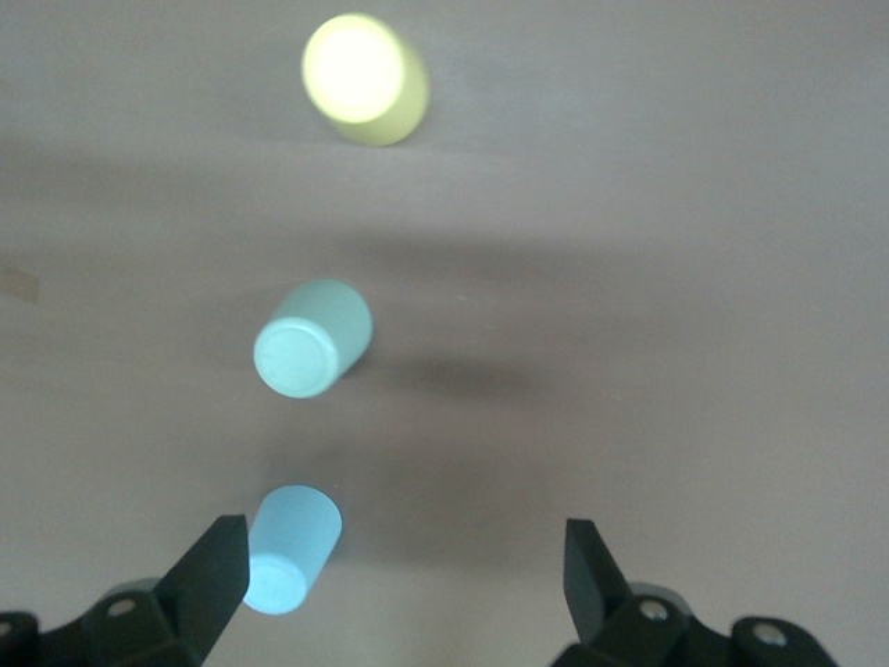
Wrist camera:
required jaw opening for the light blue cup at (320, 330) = 0.063m
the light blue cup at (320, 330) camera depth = 0.345m
